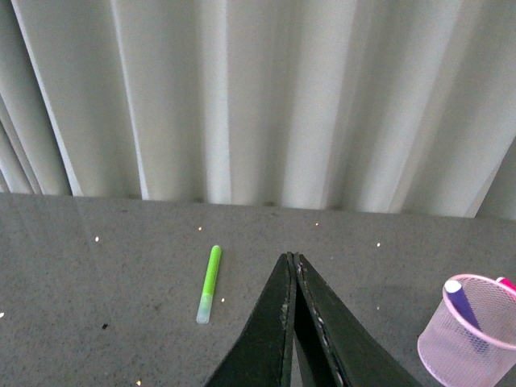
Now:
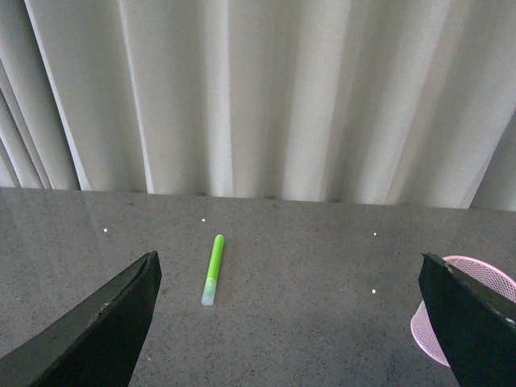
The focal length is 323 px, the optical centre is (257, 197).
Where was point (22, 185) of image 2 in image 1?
[11, 190]
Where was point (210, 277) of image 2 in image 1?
[206, 292]
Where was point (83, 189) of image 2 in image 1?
[75, 194]
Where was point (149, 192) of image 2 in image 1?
[144, 198]
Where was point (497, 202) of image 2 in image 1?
[504, 211]
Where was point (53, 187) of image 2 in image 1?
[44, 192]
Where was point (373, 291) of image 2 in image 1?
[377, 307]
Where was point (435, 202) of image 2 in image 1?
[440, 211]
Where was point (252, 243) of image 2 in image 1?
[250, 255]
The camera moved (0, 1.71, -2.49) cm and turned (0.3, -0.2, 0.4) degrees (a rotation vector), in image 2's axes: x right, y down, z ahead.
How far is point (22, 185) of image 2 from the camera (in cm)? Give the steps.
Same point in image 1: (11, 190)
Lens distortion: small
With the camera's turn undone = (11, 190) rotated by (-0.3, 0.2, -0.4) degrees = (13, 193)
Disparity in x = 13 - 22 = -9 px, too small to triangulate
Depth by eye ~ 65.9 cm
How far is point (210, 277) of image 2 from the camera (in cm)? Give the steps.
Same point in image 1: (206, 292)
Lens distortion: small
With the camera's turn undone = (206, 292) rotated by (-0.3, 0.2, -0.4) degrees = (208, 294)
Disparity in y = 294 - 277 = 17 px
Pixels from centre = 294 - 197 = 97 px
Depth = (focal length * move down - pixels from centre * move ahead) / disparity = (323 * 1.71 - 97 * (-2.49)) / 17 = (552.33 - (-241.53)) / 17 = 793.86 / 17 = 46.7 cm
